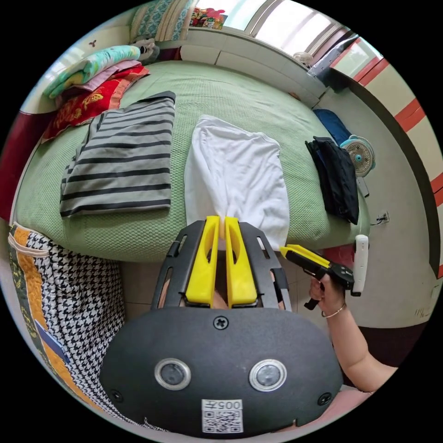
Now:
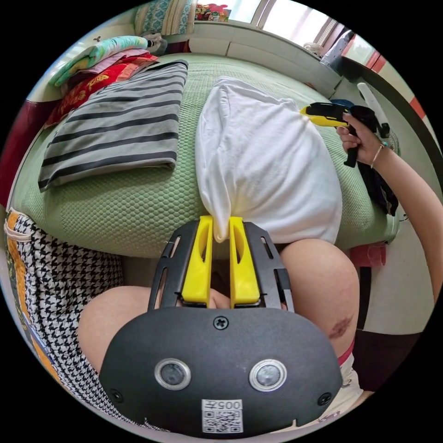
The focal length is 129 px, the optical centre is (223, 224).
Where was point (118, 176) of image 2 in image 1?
[132, 213]
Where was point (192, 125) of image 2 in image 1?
[180, 172]
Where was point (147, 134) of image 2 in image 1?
[149, 183]
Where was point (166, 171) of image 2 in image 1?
[165, 211]
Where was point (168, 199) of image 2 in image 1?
[167, 229]
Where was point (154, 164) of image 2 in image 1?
[157, 208]
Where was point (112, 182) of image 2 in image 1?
[128, 216]
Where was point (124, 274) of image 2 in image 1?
[122, 276]
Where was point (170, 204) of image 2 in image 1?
[169, 232]
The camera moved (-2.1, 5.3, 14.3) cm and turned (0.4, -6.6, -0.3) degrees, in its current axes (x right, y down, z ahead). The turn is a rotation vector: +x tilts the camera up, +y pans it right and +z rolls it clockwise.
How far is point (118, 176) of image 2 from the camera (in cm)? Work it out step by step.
In image 1: (132, 213)
Lens distortion: too large to triangulate
Depth by eye ~ 16.8 cm
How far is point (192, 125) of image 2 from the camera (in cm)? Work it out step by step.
In image 1: (180, 172)
Lens distortion: too large to triangulate
Depth by eye ~ 21.3 cm
